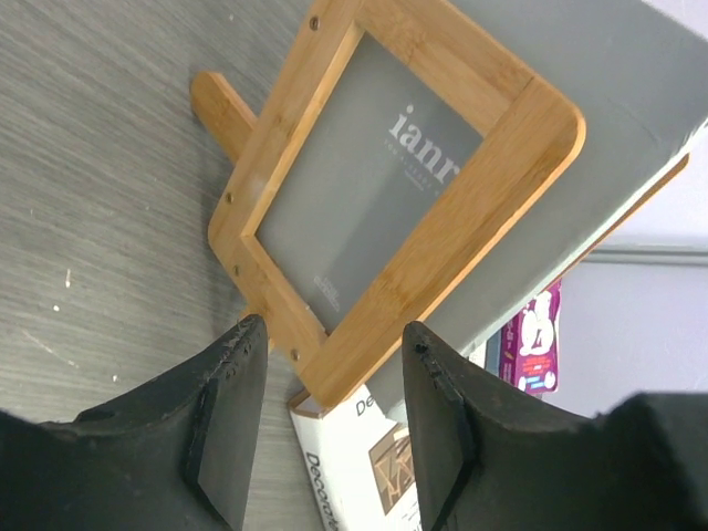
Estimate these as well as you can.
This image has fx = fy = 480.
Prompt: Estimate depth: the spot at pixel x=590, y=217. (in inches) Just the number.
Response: 7.7

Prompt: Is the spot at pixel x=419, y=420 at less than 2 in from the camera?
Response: No.

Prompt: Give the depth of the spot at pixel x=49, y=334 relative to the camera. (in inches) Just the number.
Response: 10.1

